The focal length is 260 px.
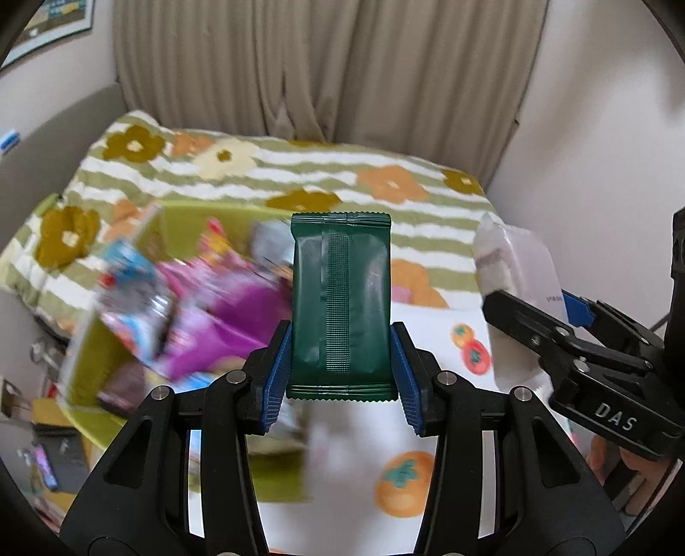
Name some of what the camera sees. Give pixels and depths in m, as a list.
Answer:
- dark green snack packet [341,300]: 0.111 m
- yellow-green box [171,223]: 0.290 m

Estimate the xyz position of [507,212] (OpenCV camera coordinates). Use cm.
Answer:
(75.4, -23.5, 100.2)

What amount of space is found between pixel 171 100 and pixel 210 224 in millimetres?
1177

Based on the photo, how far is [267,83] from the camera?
896 millimetres

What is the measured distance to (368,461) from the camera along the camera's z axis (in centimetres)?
22.8

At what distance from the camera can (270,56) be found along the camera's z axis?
2.675 feet

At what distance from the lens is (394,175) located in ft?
3.136

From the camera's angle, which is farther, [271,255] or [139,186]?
[139,186]

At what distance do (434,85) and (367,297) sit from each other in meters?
1.230

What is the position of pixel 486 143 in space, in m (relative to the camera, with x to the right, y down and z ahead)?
(0.701, -0.583, 1.026)

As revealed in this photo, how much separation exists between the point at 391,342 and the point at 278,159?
96.6cm

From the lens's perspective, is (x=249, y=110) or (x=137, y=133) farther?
(x=249, y=110)

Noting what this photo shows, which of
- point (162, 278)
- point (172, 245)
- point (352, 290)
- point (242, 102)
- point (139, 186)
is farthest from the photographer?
point (242, 102)

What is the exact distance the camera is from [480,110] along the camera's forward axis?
3.091 feet

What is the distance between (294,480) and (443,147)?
53.19 inches

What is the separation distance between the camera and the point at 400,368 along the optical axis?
9.1 centimetres

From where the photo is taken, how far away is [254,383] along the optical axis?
0.242 feet

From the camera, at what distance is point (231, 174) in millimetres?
818
